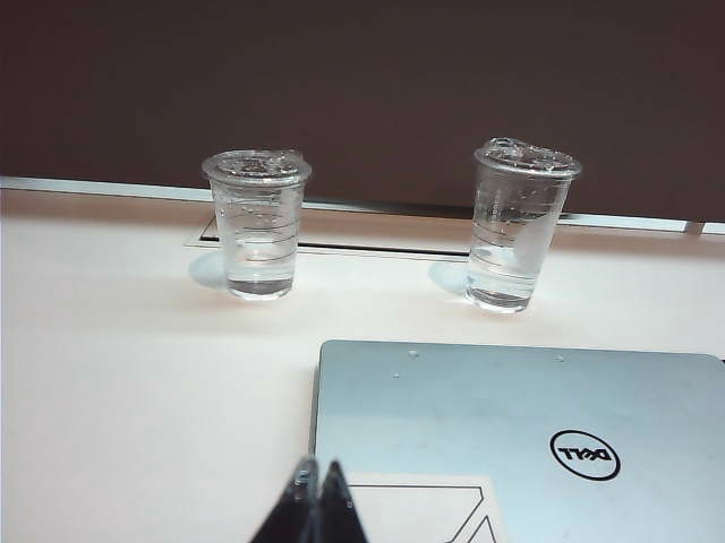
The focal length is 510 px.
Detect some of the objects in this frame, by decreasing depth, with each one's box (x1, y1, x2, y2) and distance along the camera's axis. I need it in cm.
1. clear plastic cup: [466, 138, 582, 313]; 44.0 cm
2. clear plastic cup: [202, 150, 312, 300]; 43.3 cm
3. silver Dell laptop: [312, 341, 725, 543]; 31.9 cm

